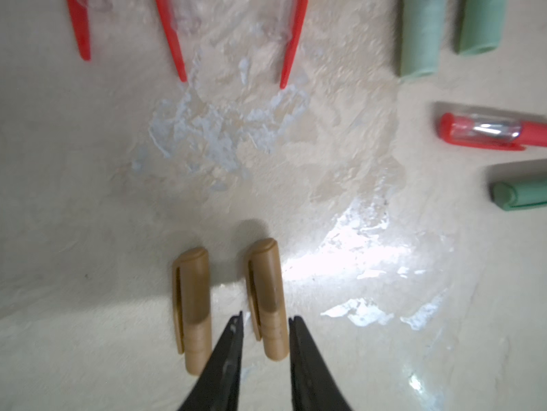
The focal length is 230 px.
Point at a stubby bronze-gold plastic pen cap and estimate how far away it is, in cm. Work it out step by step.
Position in the image: (267, 295)
Edge pixels: (259, 240), (273, 360)
Apparent size = √((273 - 259)² + (360 - 240)²) = 121 px
True size ≈ 5.8 cm
Distance = focal length · true size / apparent size = 230 · 5.8 / 121 = 11.0 cm
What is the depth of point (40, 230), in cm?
9.7
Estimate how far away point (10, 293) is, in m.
0.10
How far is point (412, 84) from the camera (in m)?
0.10
